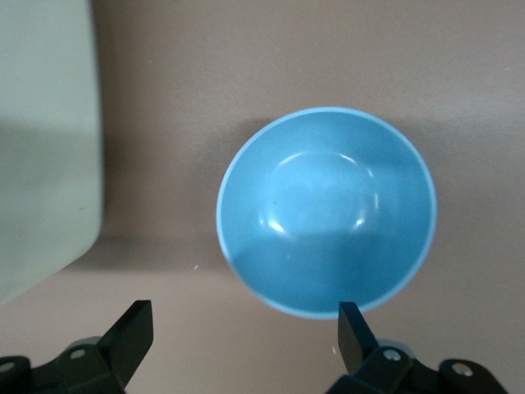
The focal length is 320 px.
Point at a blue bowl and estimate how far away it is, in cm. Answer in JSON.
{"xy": [326, 209], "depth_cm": 23.6}
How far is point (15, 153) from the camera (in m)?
0.15
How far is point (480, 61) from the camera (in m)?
0.22
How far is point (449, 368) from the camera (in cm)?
9.7
